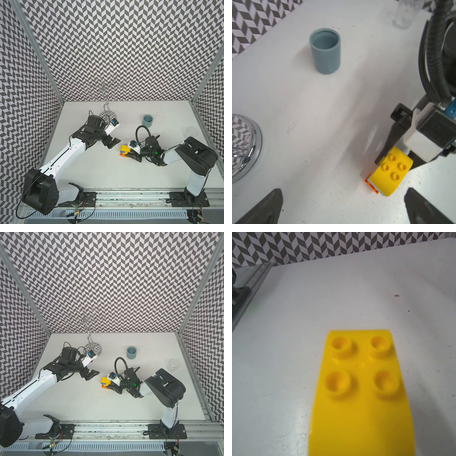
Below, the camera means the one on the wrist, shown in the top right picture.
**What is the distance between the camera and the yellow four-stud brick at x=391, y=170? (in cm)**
about 18.0 cm

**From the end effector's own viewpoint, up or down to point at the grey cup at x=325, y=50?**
up

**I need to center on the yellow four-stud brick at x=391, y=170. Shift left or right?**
right

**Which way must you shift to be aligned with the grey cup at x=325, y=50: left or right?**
left

